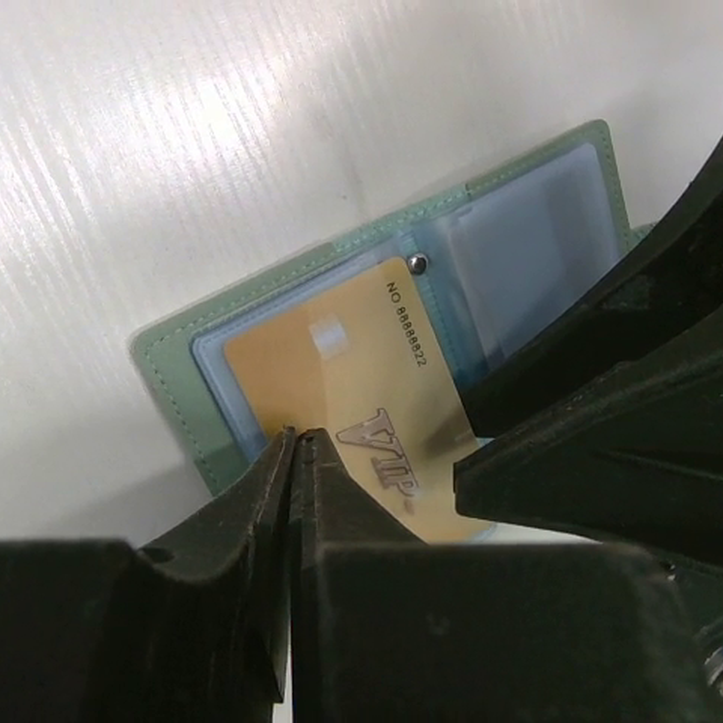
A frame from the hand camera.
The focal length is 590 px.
The gold card at column 348, row 362 is the target; the vertical direction the card holder at column 517, row 241 needs to travel in the image is down.
To avoid the gold card at column 348, row 362, the gripper should sidestep left.
As seen in the photo, from the card holder at column 517, row 241 the gripper is off to the left.
